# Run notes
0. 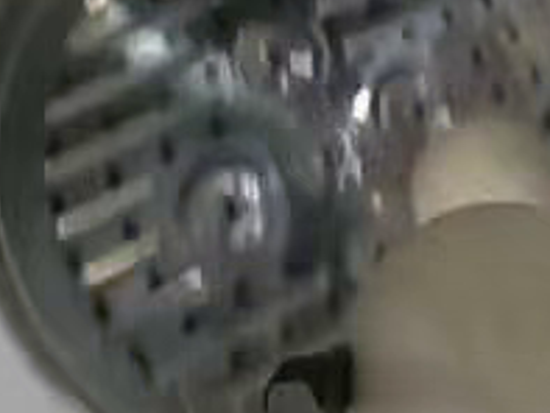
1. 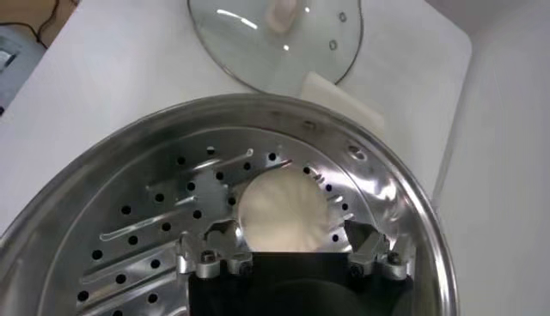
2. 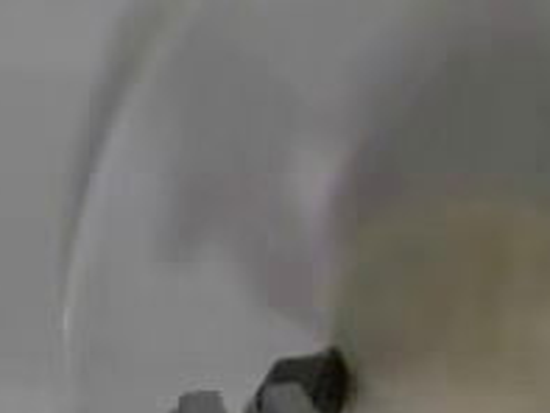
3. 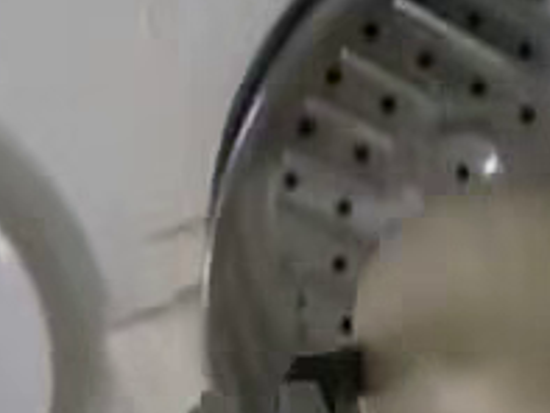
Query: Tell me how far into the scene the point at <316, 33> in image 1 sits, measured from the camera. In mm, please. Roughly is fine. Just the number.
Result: 444
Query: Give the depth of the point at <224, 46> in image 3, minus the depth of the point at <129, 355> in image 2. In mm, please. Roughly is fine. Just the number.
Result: 259
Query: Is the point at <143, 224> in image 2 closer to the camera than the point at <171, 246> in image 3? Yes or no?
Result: yes
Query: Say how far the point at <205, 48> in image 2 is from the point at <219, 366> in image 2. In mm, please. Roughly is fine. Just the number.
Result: 80
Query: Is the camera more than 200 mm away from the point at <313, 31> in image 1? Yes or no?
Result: yes
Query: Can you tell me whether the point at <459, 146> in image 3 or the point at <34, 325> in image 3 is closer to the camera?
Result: point at <459, 146> in image 3
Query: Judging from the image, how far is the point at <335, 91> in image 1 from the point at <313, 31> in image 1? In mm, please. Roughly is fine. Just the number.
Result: 102
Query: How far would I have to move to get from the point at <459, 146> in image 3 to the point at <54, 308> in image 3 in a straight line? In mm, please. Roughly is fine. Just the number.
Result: 267
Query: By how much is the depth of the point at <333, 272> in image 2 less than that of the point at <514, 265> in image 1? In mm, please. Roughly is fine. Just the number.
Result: 110
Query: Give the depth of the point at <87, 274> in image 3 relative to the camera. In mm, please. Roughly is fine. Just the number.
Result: 537
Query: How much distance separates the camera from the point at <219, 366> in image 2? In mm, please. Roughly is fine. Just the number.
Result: 242
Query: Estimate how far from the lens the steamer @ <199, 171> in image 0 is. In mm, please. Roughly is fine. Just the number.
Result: 437
